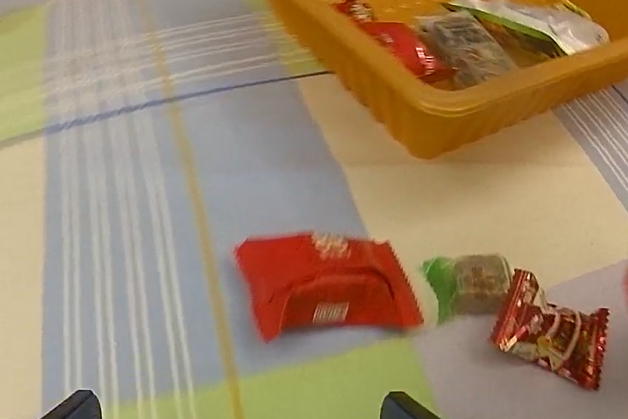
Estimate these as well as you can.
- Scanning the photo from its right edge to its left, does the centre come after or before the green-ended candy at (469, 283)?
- After
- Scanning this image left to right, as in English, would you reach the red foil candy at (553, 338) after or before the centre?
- After
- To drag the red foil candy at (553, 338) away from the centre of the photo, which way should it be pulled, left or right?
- Right
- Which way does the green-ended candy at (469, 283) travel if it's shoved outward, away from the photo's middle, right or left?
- Right
